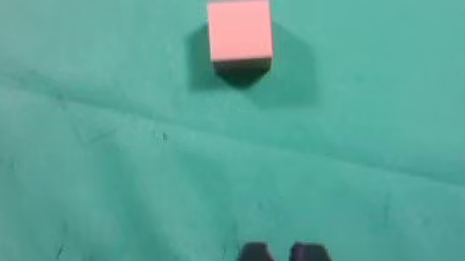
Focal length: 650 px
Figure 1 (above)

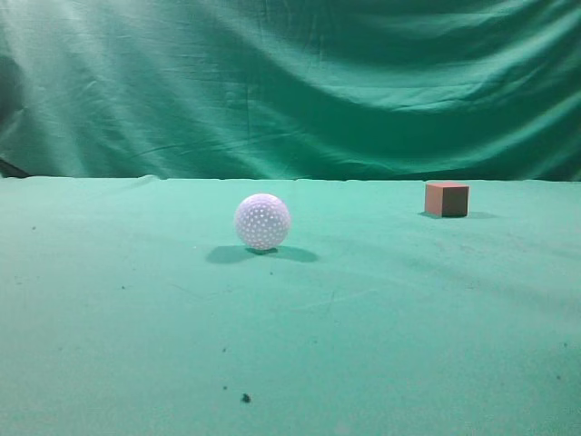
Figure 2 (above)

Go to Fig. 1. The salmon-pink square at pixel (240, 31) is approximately 3.0 cm in width.
